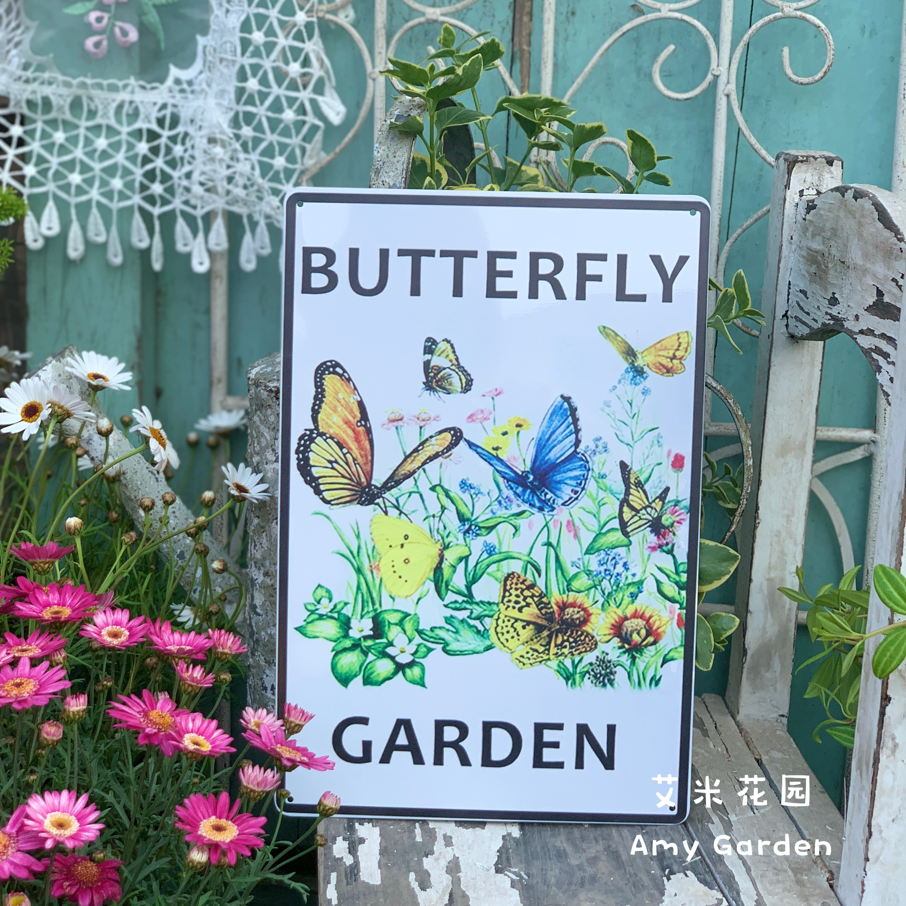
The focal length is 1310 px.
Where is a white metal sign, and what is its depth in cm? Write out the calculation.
Pixel: (492, 501)
Edge pixels: (487, 193), (496, 818)
Apparent span = √((496 − 487)² + (818 − 193)²) = 625 px
Physical span ≈ 29.9 cm
Distance from the camera = focal length × physical span ÷ apparent span = 1310 × 29.9 ÷ 625 = 62.7 cm
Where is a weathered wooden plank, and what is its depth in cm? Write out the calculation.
Pixel: (777, 459)
Edge pixels: (758, 717), (803, 151)
Apparent span = √((803 − 758)² + (717 − 151)²) = 568 px
Physical span ≈ 32.5 cm
Distance from the camera = focal length × physical span ÷ apparent span = 1310 × 32.5 ÷ 568 = 75.0 cm
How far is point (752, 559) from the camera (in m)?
0.754
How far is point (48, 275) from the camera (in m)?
0.841
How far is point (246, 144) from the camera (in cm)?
82.9
